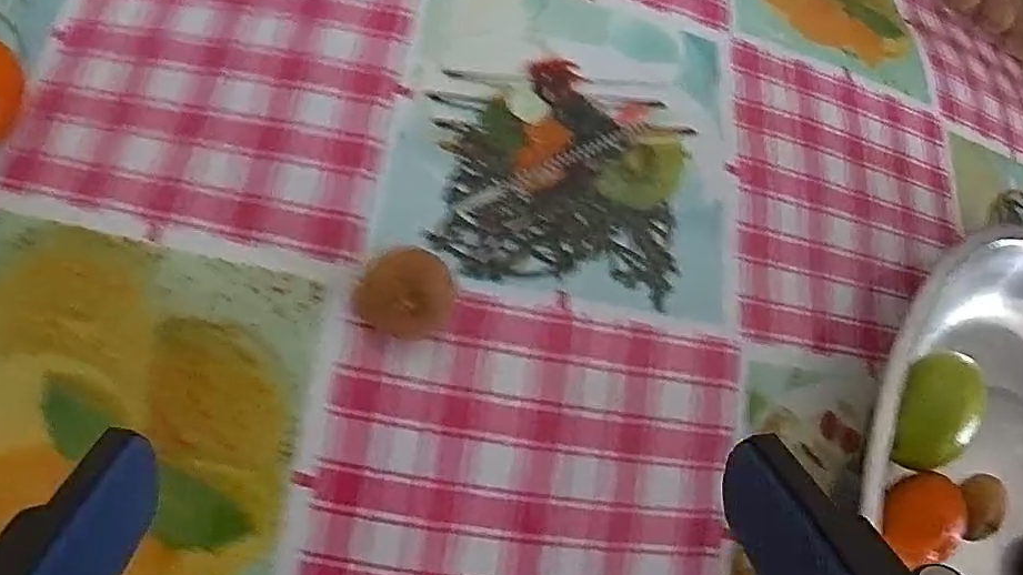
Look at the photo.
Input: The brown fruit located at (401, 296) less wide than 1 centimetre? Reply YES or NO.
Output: NO
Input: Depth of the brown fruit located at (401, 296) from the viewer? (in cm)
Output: I'd estimate 17.8 centimetres.
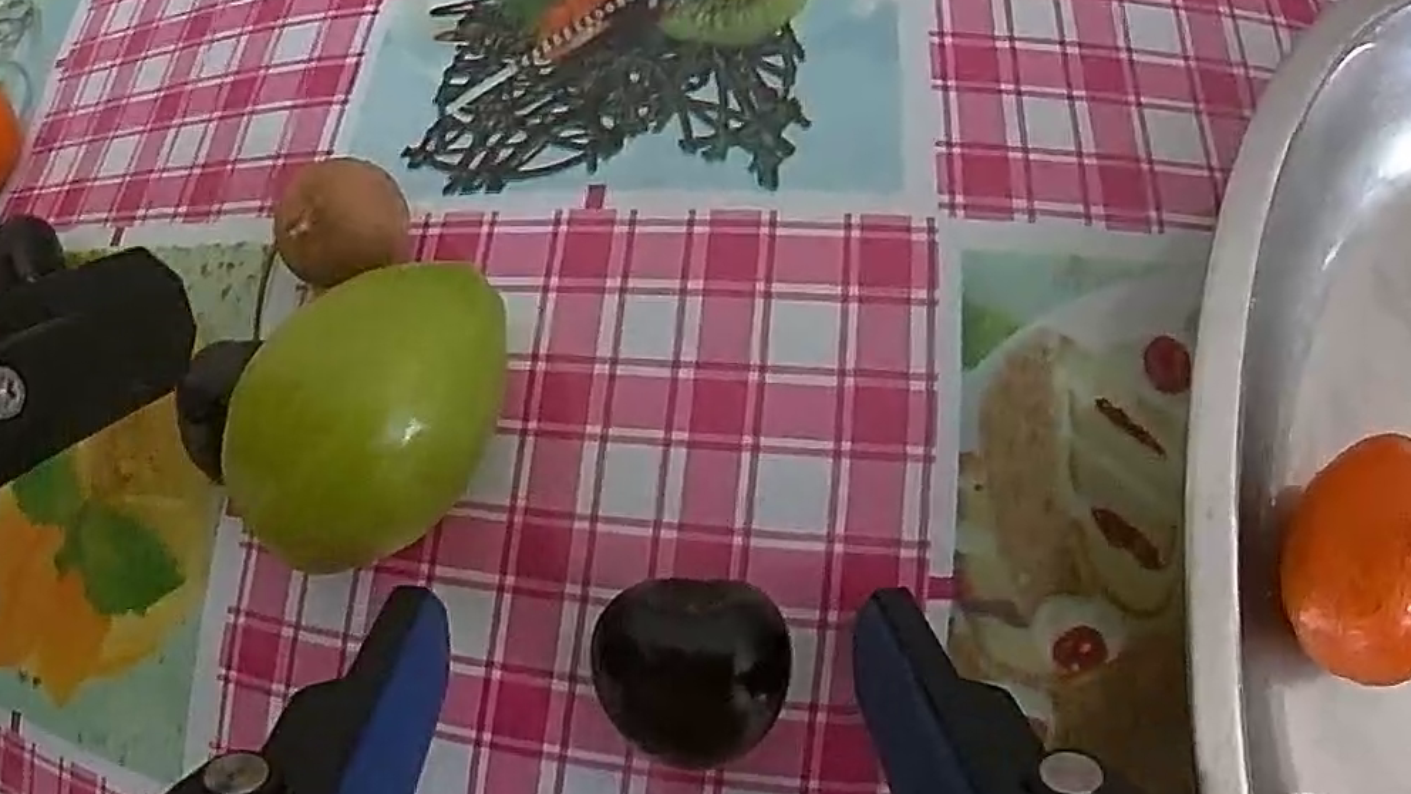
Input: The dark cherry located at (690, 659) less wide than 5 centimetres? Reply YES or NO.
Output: YES
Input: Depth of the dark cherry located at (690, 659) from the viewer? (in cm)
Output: I'd estimate 11.2 centimetres.
